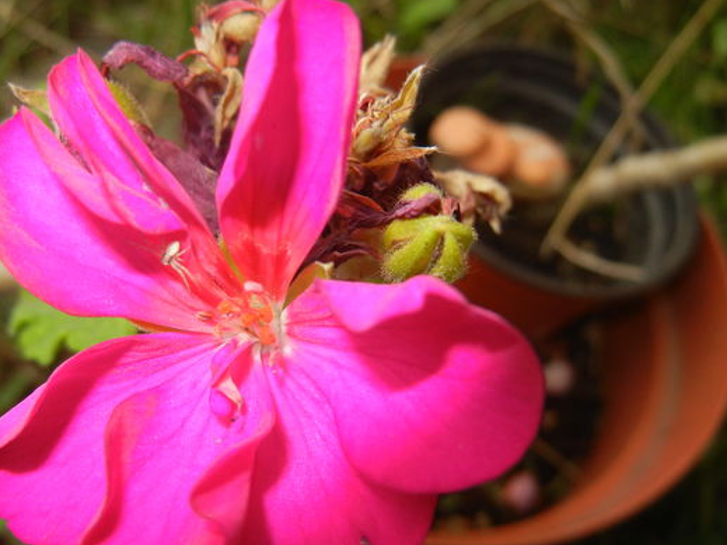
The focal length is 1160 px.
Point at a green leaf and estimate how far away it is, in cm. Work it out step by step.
Location: (58, 329)
Edges: (7, 327), (135, 331)
Size in the image = √((135 - 7)² + (331 - 327)²) = 128 px
Real size ≈ 1.4 cm
Depth = focal length · real size / size in the image = 1160 · 1.4 / 128 = 12.7 cm
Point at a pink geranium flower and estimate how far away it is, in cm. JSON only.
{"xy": [234, 364], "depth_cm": 9.8}
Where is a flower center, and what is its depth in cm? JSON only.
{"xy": [247, 317], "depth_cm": 9.9}
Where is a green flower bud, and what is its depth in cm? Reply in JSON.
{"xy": [426, 248], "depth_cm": 8.7}
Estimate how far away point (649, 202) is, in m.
0.179
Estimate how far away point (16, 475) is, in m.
0.093
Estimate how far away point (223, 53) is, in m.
0.103
